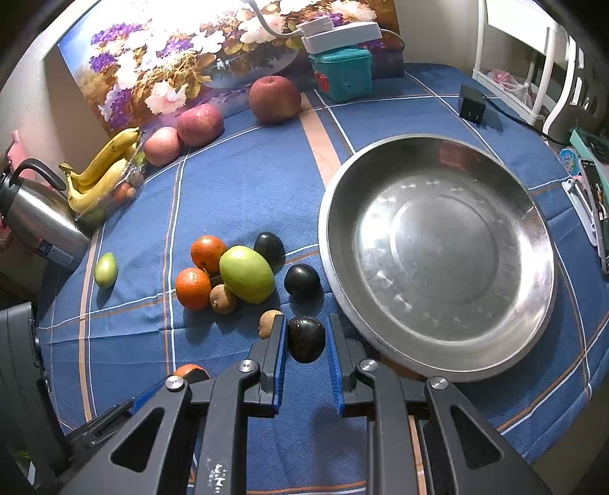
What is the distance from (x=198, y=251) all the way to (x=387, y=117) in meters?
0.297

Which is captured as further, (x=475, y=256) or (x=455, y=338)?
(x=475, y=256)

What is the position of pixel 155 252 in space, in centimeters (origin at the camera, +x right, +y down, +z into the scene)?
(-19.1, -1.2, 25.8)

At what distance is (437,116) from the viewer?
10.00 inches

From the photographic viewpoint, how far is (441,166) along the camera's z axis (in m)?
0.209

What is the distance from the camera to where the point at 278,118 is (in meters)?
0.291

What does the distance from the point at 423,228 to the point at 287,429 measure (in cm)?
21.3

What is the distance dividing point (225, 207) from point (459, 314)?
10.34 inches

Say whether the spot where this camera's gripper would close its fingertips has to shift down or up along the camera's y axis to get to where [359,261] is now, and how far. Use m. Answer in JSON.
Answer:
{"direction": "up", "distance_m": 0.037}

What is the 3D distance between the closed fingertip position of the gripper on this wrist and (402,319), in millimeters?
89

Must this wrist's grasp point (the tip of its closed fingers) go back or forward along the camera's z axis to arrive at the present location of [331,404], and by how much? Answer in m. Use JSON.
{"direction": "forward", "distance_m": 0.027}

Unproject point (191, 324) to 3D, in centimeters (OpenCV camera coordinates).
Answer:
(-11.1, 6.3, 20.8)

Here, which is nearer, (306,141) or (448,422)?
(448,422)

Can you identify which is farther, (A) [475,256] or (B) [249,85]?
(B) [249,85]

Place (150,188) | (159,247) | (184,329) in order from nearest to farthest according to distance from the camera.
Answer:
(184,329) → (159,247) → (150,188)

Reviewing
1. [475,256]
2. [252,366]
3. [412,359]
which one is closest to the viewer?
[252,366]

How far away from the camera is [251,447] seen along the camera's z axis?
0.491 ft

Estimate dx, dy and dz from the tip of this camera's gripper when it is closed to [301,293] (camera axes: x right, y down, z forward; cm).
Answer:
(-0.3, -1.1, 5.5)

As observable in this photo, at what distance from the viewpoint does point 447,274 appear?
176 millimetres

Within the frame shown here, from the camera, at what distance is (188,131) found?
295mm

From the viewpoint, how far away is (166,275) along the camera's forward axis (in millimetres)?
238

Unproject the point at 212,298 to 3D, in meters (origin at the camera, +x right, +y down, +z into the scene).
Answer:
(-0.079, 0.032, 0.192)

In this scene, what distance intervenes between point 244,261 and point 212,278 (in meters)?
0.062

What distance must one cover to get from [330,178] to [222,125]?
0.228 metres

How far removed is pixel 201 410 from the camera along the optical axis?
0.205 feet

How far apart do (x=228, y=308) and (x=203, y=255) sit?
55mm

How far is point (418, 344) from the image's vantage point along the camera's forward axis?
15.5 centimetres
